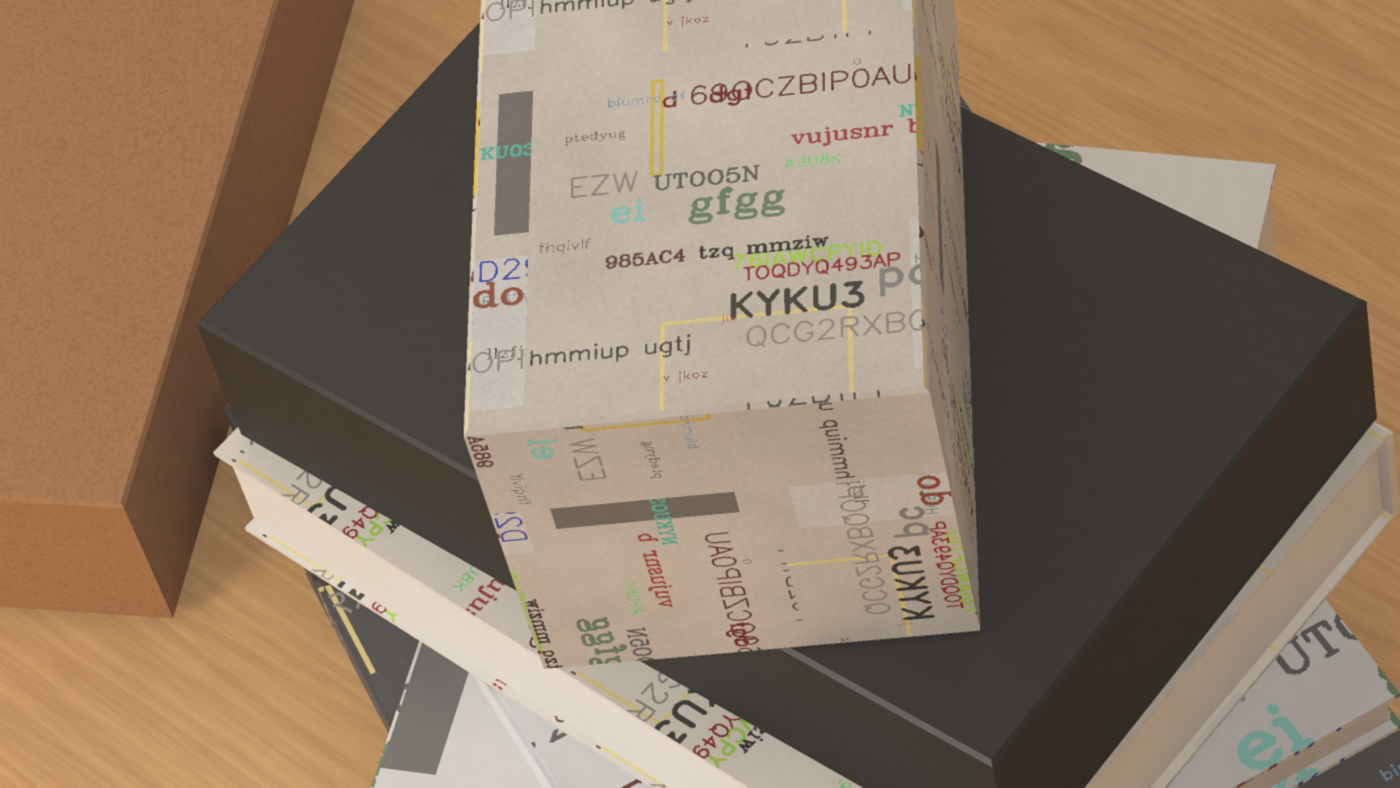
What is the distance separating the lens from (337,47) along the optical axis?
3.500 feet

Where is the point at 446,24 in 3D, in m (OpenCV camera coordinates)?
(-0.056, -0.081, 1.072)

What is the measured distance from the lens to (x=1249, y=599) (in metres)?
0.846

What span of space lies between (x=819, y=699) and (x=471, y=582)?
0.085 m

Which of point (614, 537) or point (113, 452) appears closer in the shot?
point (614, 537)

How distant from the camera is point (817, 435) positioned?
0.763 m

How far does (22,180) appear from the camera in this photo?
100.8cm

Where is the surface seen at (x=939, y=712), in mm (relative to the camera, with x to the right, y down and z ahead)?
(39, 52, 799)

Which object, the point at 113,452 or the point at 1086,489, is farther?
the point at 113,452

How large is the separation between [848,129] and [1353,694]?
0.151 metres

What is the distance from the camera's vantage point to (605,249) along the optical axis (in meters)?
0.780

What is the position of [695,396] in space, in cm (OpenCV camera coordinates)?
(-0.1, 0.0, 76.0)

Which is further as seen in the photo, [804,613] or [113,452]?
[113,452]

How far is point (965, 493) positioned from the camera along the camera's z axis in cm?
80.3

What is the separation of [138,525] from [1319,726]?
0.805 feet

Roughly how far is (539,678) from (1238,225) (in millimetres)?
169

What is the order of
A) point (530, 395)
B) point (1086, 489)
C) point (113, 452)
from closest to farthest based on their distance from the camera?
1. point (530, 395)
2. point (1086, 489)
3. point (113, 452)

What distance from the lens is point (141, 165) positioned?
1.005 meters

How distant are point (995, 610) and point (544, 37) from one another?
0.121 meters

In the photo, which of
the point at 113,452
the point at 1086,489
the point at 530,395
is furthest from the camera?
the point at 113,452

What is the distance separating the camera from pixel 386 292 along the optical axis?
87.1 cm

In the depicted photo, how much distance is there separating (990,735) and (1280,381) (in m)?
0.084

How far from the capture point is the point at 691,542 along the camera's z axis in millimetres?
786
